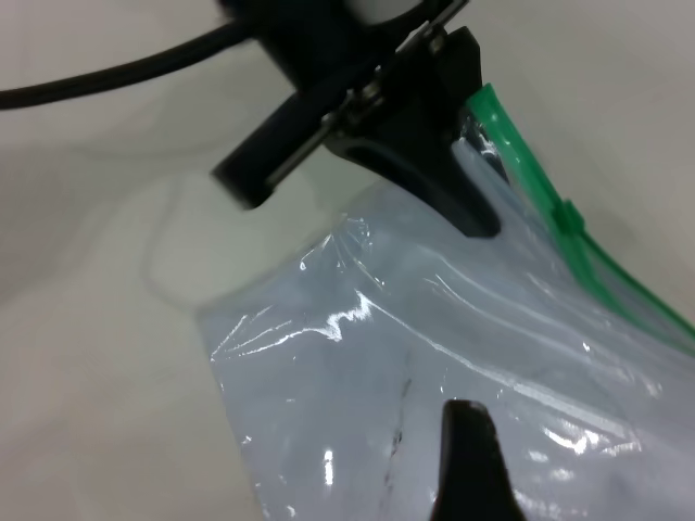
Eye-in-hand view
I'd like to know the distance between the spot at pixel 162,283 and the spot at pixel 462,477.
[A] 0.30 m [B] 0.45 m
[A]
Tell me if the spot at pixel 301,361 is beyond 0.7 m from the camera.
[A] Yes [B] No
[B]
Camera distance of the spot at pixel 571,131?
[A] 0.37 m [B] 0.23 m
[A]
Let me know the depth of the spot at pixel 608,340.
[A] 0.20 m [B] 0.32 m [C] 0.82 m [D] 0.52 m
[B]
Report the depth value at the spot at pixel 640,399.
[A] 0.17 m [B] 0.09 m [C] 0.58 m [D] 0.32 m
[D]
Between the spot at pixel 162,283 and the spot at pixel 462,477, which is nearer the lens?
[A] the spot at pixel 462,477 [B] the spot at pixel 162,283
[A]
Give me the direct distance from the spot at pixel 571,131 to the spot at pixel 640,399.
[A] 0.28 m [B] 0.53 m [C] 0.15 m [D] 1.00 m
[C]
